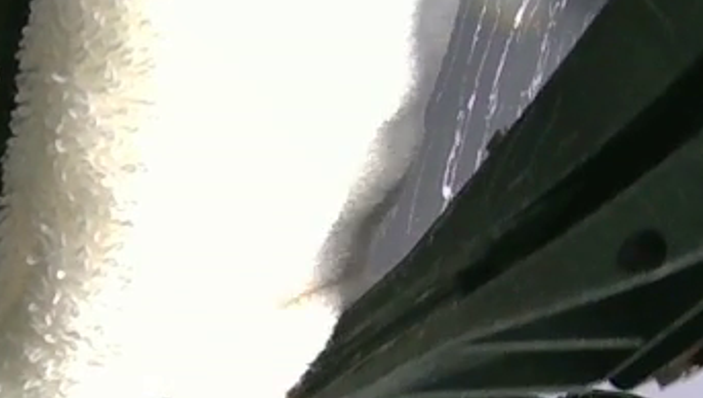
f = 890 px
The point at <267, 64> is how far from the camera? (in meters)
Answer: Maybe 0.143m.
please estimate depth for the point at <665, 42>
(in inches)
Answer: Roughly 7.0in from the viewpoint.
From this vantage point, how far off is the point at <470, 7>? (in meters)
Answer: About 0.308m.
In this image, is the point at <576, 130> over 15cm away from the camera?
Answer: Yes.
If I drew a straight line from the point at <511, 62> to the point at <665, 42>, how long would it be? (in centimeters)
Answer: About 24.0cm, straight-line.
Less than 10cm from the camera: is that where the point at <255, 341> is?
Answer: No.
